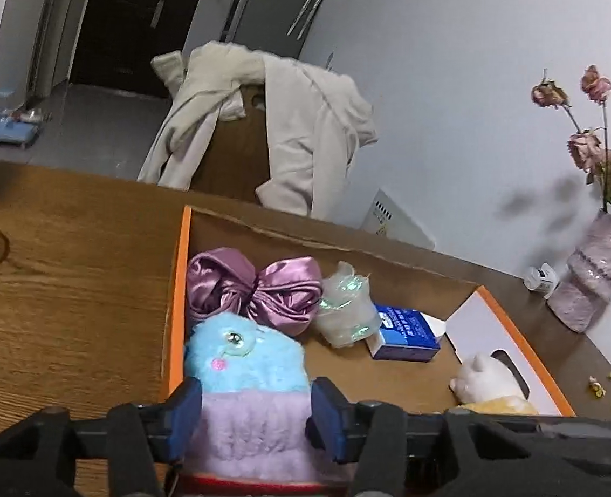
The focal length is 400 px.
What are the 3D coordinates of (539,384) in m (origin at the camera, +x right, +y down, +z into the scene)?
(0.221, 0.118, 0.313)

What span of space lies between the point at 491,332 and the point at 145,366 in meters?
0.335

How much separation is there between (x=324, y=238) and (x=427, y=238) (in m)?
0.846

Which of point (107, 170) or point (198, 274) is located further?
point (107, 170)

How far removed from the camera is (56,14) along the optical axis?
2678mm

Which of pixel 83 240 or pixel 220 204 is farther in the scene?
pixel 220 204

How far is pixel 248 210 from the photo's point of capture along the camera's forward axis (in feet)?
1.700

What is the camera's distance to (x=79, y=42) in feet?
11.339

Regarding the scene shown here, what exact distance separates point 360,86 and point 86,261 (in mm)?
1839

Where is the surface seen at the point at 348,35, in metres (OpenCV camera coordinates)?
(0.271, -1.217, 2.077)

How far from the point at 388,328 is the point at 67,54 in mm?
4477

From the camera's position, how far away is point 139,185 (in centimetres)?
46.9

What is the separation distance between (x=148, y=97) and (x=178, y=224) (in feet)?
13.437

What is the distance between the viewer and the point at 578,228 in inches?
31.67

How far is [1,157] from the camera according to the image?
182.0cm

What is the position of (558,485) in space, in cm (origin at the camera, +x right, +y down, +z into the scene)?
(4.8, 4.1, 5.4)

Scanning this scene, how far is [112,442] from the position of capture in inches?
2.89

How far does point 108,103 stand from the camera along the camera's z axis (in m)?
3.406

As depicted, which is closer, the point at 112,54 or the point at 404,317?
the point at 404,317

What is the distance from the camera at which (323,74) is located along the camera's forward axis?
1011mm

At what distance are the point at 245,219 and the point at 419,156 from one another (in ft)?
3.562

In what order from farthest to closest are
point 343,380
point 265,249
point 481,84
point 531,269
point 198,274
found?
point 481,84 → point 531,269 → point 265,249 → point 343,380 → point 198,274

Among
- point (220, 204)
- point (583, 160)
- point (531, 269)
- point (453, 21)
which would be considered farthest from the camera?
point (453, 21)
